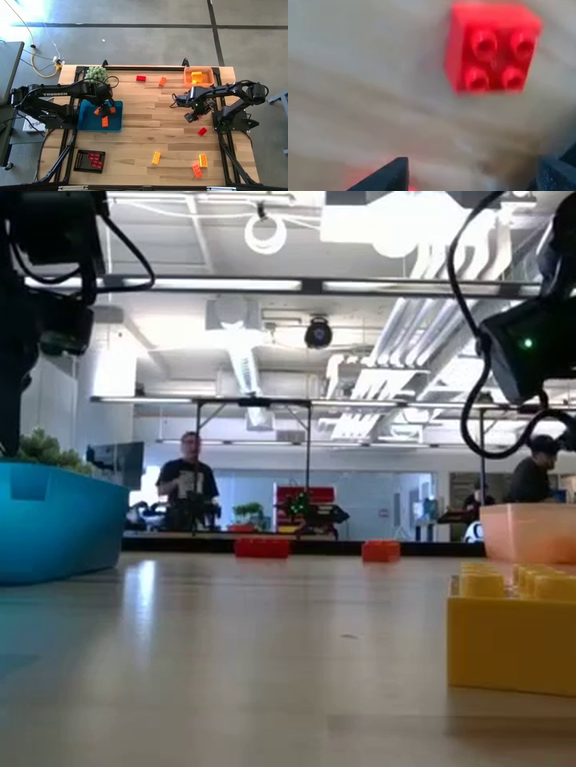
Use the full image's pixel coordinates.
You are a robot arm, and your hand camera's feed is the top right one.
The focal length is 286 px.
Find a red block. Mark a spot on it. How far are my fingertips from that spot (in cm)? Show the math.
Where the fingertips would meet: at (477, 167), depth ≈ 10.9 cm
Red block: at (492, 46), depth ≈ 11.4 cm
Ahead = object depth − fingertip depth = 11.4 − 10.9 = 0.5 cm
Right of the fingertips ≈ 0.6 cm
Down from the fingertips ≈ -4.8 cm
Straight-line distance = √(ahead² + right² + down²) = √(0.5² + 0.6² + (-4.8)²) = 4.9 cm
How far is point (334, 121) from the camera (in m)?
0.141
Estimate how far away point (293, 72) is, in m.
0.121
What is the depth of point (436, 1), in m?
0.118
